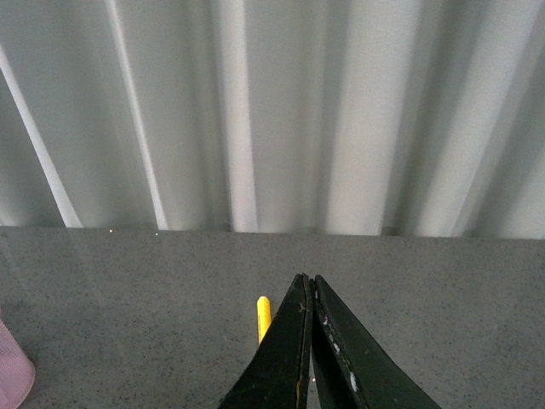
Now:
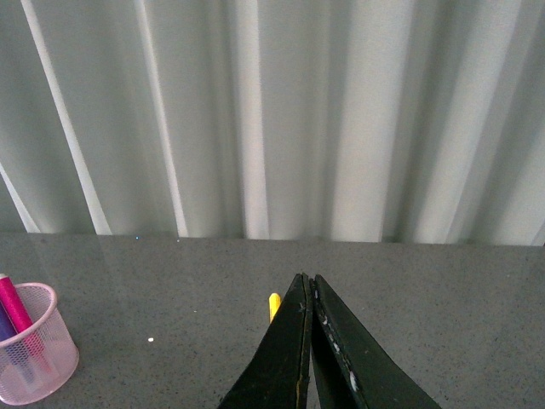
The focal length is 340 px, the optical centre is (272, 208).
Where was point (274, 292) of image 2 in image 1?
[263, 295]
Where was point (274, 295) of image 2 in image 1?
[263, 298]
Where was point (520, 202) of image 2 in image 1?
[534, 192]
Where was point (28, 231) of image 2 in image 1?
out of view
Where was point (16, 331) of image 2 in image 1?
out of view
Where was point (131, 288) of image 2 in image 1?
[101, 290]
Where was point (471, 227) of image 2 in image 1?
[477, 219]
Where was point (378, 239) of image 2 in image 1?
[377, 232]
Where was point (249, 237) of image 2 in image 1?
[236, 229]
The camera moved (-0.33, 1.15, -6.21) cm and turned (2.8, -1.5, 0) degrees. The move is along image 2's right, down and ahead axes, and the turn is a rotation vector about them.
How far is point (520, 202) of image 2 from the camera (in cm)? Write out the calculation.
Match in image 1: (534, 192)
Lens distortion: small
Without the rotation = (534, 192) rotated by (-2.8, 1.5, 0) degrees = (548, 208)
Disparity in x = 548 - 520 = 28 px
Pixels from centre = 548 - 272 = 276 px
Depth = (focal length * move right - pixels from centre * move ahead) / disparity = (340 * (-0.33) - 276 * (-6.21)) / 28 = (-112.2 - (-1713.96)) / 28 = 1601.76 / 28 = 57.2 cm
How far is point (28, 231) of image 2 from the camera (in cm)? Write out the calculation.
Match in image 1: out of view, so can't triangulate
Depth by eye: about 67.0 cm
